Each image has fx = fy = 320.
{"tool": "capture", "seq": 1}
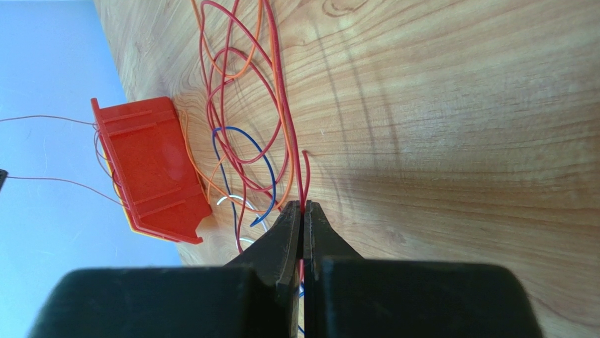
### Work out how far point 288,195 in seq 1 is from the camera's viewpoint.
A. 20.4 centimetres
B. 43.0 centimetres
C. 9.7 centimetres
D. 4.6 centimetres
A

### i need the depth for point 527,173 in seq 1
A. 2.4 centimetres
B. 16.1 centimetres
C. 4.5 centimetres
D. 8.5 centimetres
D

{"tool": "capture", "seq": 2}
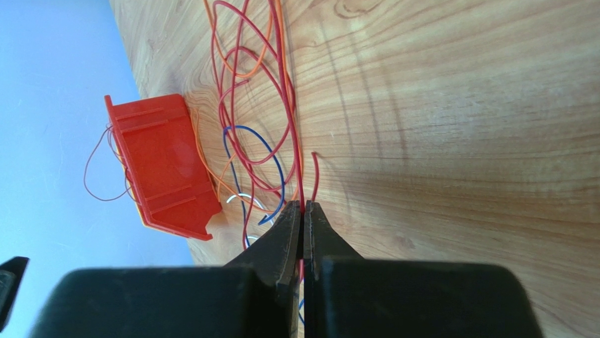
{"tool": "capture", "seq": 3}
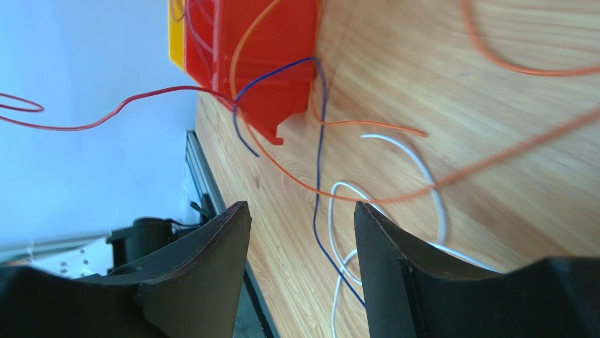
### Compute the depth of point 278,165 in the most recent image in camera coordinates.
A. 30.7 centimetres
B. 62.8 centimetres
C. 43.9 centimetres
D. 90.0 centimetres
A

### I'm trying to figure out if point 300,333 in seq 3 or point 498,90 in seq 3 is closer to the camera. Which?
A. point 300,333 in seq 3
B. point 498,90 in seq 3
B

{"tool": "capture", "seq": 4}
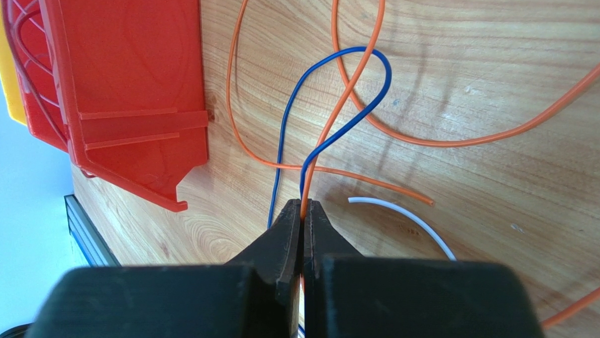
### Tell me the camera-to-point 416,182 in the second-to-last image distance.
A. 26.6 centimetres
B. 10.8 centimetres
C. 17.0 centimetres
C

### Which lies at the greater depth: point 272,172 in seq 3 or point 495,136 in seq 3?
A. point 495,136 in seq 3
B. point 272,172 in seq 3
B

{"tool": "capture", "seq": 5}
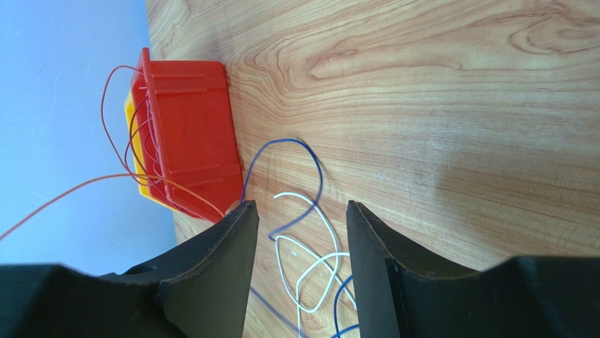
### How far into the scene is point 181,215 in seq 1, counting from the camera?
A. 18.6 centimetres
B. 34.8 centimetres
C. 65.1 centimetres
B

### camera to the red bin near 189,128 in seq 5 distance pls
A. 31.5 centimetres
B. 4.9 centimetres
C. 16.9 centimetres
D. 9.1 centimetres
A

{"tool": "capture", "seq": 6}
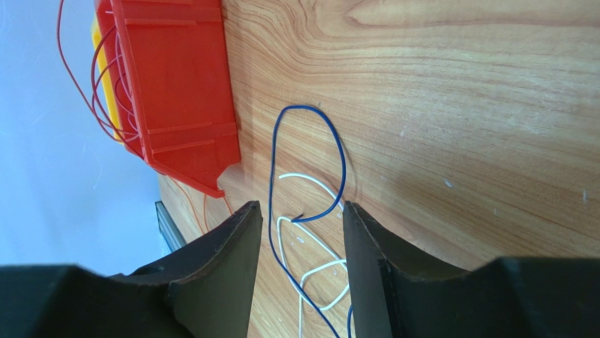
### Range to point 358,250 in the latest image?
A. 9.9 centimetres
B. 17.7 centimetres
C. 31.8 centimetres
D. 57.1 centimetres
A

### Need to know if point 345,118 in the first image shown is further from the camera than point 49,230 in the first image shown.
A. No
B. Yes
A

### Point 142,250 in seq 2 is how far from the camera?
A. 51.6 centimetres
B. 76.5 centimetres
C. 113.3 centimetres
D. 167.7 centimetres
B

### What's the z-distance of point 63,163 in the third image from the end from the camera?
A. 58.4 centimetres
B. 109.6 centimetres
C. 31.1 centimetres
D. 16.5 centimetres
A

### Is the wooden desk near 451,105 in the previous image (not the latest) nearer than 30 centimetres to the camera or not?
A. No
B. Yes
B

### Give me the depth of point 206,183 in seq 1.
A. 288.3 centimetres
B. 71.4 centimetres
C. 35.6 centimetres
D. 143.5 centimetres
C

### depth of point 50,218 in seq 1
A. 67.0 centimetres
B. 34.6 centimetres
A

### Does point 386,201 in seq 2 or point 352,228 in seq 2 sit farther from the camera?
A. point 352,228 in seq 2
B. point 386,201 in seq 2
A

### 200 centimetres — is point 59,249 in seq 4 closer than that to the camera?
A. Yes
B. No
A

